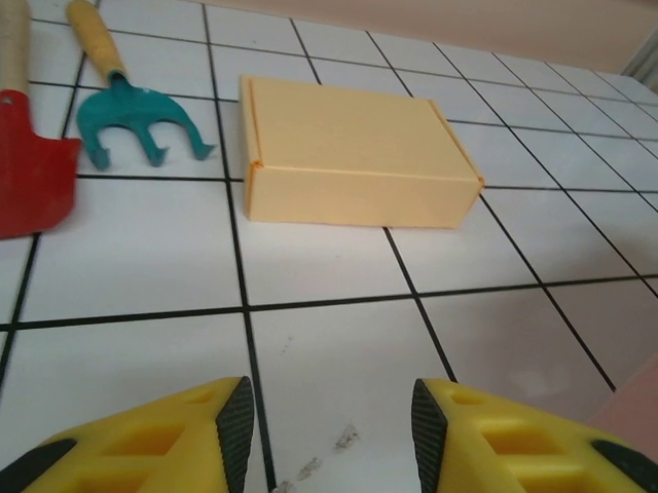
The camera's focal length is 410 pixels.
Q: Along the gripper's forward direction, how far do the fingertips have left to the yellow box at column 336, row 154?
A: 17.4 cm
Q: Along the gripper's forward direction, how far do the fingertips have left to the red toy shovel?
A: 15.1 cm
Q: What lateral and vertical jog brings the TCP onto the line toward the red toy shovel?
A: Left by 16.3 cm, then up by 1.4 cm
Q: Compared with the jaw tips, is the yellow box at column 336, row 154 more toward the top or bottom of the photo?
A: Top
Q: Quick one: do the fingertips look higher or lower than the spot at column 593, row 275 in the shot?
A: Lower
